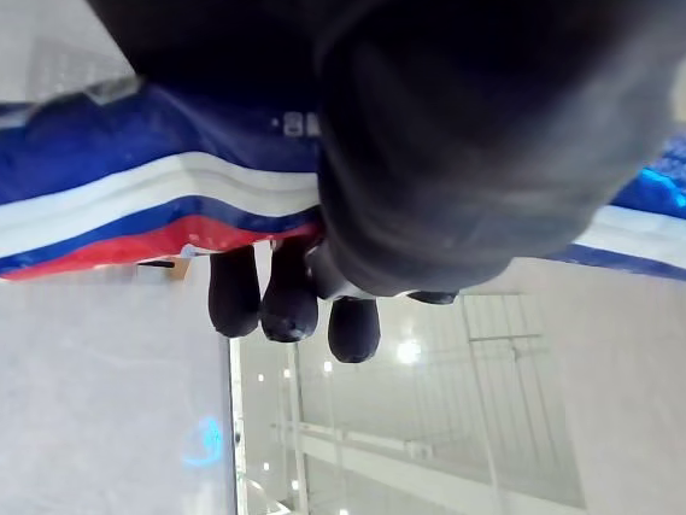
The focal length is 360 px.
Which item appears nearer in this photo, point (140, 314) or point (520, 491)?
point (140, 314)

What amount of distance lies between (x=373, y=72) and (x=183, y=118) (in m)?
0.040

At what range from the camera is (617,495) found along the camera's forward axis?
57.9 centimetres

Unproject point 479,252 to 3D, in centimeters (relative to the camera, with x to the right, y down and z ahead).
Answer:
(2.5, -0.1, 6.8)

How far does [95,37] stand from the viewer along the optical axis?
460 millimetres

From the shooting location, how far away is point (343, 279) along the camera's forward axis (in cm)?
9.6

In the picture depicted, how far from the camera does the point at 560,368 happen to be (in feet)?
2.069

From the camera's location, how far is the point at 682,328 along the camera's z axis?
0.786 m

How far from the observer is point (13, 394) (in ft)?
1.038

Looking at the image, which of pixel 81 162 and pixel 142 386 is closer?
pixel 81 162

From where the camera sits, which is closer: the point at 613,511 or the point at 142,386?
the point at 142,386

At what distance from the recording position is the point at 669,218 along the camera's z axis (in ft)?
0.277

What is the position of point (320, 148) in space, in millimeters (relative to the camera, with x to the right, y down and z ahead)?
(-4, -20, 71)

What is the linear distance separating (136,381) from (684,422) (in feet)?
3.143

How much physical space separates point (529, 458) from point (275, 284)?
0.742m

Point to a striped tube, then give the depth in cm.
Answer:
(93, 208), 7.5 cm

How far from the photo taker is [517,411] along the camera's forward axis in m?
0.660

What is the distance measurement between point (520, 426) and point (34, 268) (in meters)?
0.763
